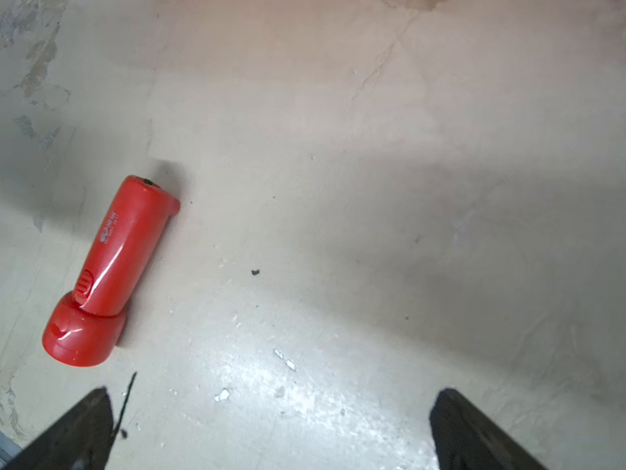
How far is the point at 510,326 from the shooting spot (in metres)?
0.17

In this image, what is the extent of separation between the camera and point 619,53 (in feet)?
0.56

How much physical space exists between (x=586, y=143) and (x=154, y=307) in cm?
26.8

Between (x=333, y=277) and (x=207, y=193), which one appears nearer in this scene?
(x=333, y=277)

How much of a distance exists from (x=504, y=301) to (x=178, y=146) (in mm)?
223

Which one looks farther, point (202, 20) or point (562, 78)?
point (202, 20)

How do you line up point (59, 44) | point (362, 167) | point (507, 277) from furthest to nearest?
1. point (59, 44)
2. point (362, 167)
3. point (507, 277)

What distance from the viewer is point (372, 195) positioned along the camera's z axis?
0.20 meters

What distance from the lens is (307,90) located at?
21.3cm

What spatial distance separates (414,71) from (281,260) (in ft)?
0.42

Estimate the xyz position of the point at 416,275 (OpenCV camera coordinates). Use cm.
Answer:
(5.4, 2.0, 18.7)

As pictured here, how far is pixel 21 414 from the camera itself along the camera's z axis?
26.1 centimetres

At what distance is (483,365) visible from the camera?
176mm

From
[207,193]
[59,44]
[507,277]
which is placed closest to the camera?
[507,277]

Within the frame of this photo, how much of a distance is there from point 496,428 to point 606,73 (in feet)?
0.56

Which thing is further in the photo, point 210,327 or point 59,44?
point 59,44

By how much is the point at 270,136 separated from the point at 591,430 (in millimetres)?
213

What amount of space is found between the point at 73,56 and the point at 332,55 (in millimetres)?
250

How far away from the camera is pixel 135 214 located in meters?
0.20

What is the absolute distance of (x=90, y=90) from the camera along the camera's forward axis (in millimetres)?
269

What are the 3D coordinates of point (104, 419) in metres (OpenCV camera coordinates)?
(-0.058, 0.048, 0.087)

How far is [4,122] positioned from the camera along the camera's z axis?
30.0cm

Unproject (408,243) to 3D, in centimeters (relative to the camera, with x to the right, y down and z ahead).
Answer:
(5.1, 0.4, 18.9)
